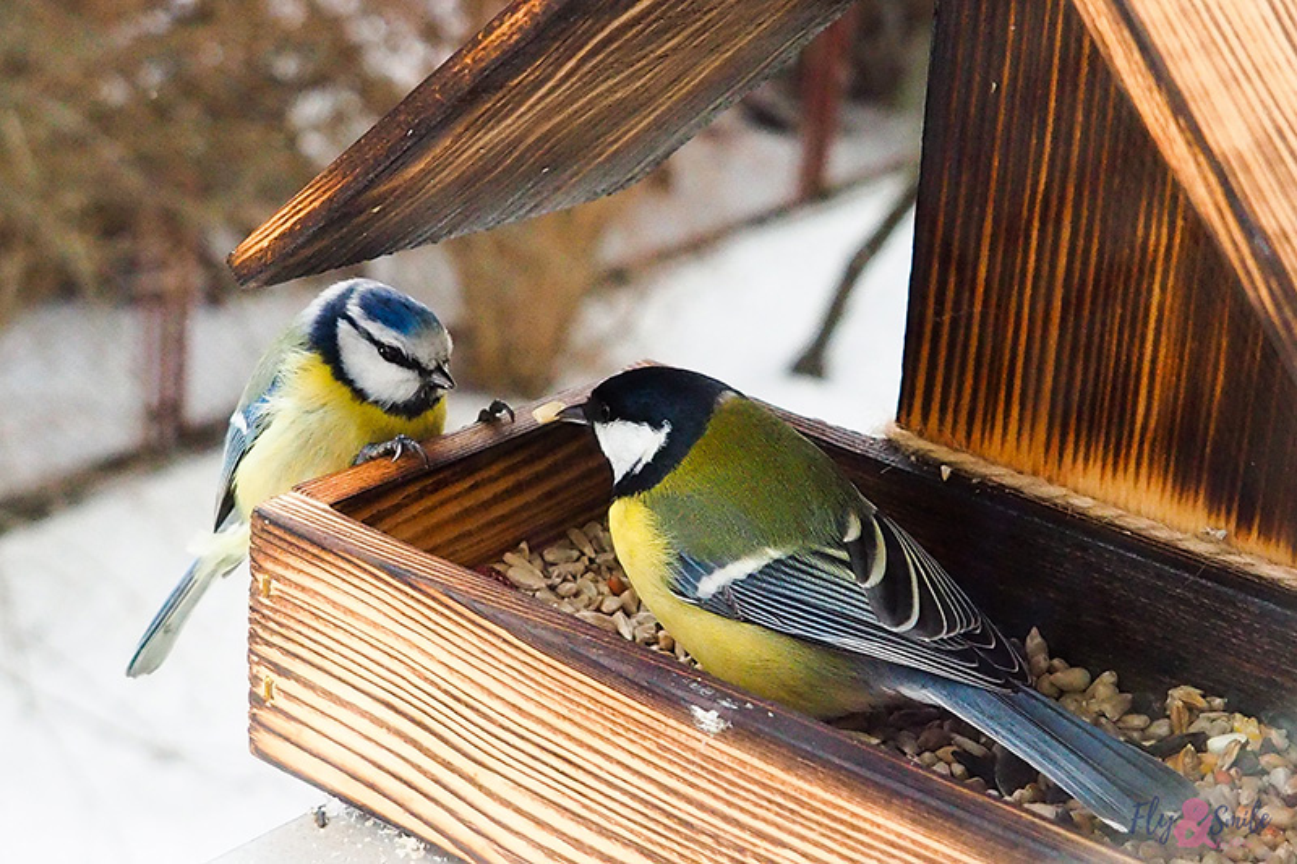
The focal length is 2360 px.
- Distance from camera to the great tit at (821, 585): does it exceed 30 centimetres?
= yes
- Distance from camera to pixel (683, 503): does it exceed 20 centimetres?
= yes
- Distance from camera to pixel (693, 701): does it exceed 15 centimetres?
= yes
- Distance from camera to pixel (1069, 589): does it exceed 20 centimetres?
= yes
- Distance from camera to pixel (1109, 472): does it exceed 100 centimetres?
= no
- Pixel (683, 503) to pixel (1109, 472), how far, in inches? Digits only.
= 3
